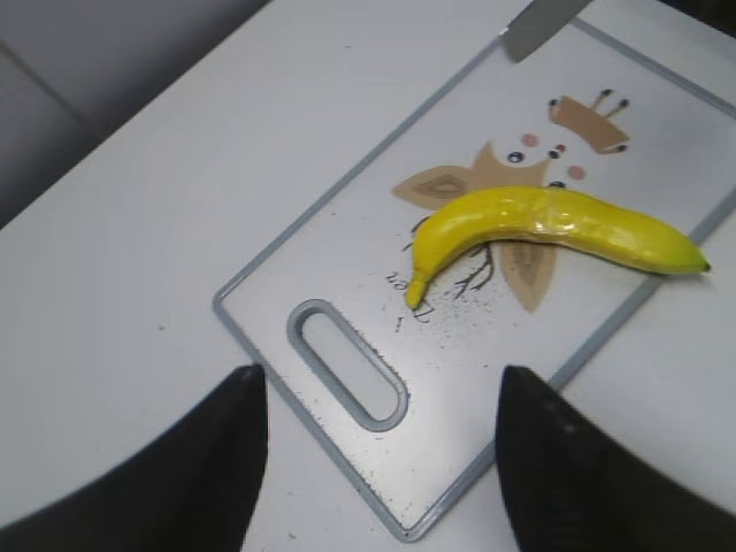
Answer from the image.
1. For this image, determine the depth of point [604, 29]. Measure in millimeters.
452mm
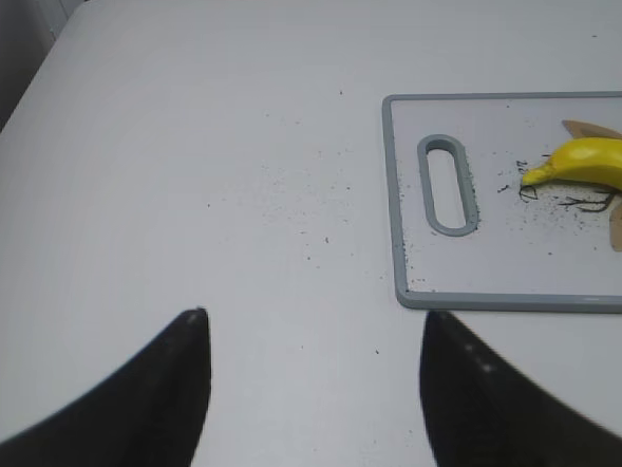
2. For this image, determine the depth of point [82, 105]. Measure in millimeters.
521mm
